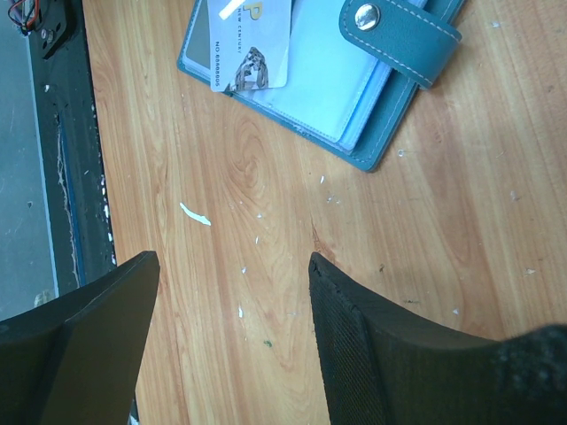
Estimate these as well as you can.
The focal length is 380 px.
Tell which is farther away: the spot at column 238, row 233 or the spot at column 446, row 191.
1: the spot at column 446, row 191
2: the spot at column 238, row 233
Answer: 2
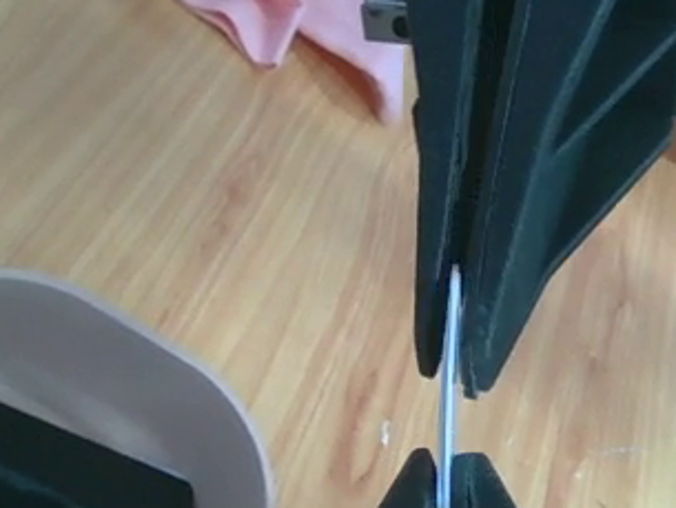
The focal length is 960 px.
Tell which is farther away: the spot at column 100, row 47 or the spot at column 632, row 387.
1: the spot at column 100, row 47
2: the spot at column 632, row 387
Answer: 2
